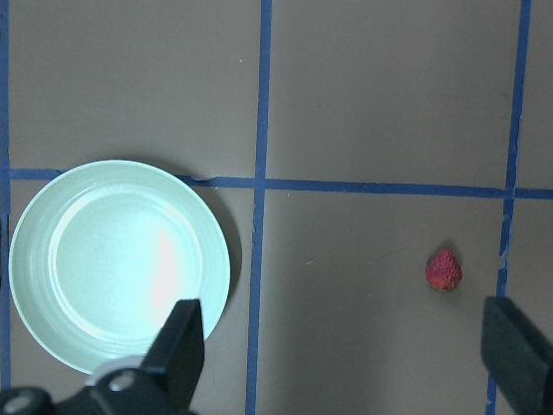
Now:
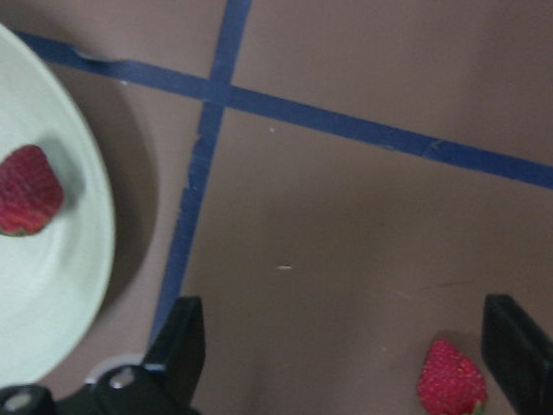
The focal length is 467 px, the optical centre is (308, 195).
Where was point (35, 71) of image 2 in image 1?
[182, 191]
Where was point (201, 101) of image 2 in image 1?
[253, 188]
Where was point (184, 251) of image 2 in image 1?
[257, 264]
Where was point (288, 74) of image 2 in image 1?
[291, 168]
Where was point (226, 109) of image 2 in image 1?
[265, 190]
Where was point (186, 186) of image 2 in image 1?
[253, 231]
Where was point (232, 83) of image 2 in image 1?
[266, 177]
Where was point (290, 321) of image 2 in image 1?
[317, 290]
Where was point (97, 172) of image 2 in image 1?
[215, 229]
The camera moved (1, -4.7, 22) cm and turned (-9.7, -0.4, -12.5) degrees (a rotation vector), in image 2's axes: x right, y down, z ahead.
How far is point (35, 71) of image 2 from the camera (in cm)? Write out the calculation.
In image 1: (182, 191)
Lens distortion: small
Corrected for the turn = (182, 191) rotated by (9.7, 0.4, 12.5) degrees = (196, 84)
Parallax in x = 196 - 35 = 161 px
Pixels from centre = 196 - 308 = -112 px
Depth = (focal length * move right - pixels from centre * move ahead) / parallax = (467 * 1 - (-112) * 22) / 161 = (467 - (-2464)) / 161 = 2931 / 161 = 18.2 cm
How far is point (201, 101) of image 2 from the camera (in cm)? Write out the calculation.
In image 1: (253, 188)
Lens distortion: small
Corrected for the turn = (253, 188) rotated by (9.7, 0.4, 12.5) degrees = (267, 97)
Parallax in x = 267 - 201 = 66 px
Pixels from centre = 267 - 308 = -41 px
Depth = (focal length * move right - pixels from centre * move ahead) / parallax = (467 * 1 - (-41) * 22) / 66 = (467 - (-902)) / 66 = 1369 / 66 = 20.7 cm
